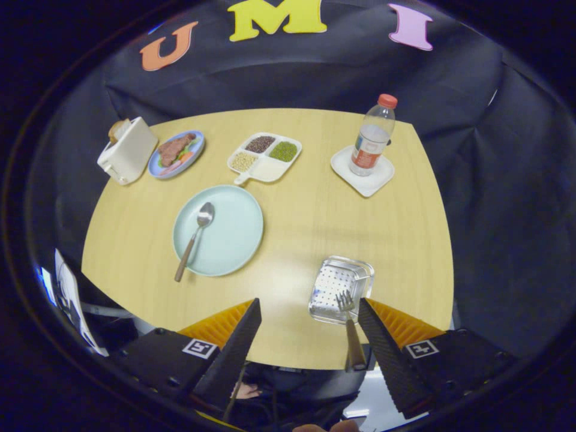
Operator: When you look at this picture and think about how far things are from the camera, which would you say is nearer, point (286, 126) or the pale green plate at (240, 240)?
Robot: The pale green plate at (240, 240).
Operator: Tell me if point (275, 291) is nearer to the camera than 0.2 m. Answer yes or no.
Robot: No.
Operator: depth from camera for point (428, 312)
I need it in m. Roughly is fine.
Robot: 0.27 m.
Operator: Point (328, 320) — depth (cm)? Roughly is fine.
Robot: 28 cm.
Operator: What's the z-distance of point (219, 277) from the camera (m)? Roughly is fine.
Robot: 0.34 m.
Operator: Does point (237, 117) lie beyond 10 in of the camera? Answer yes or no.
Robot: Yes.
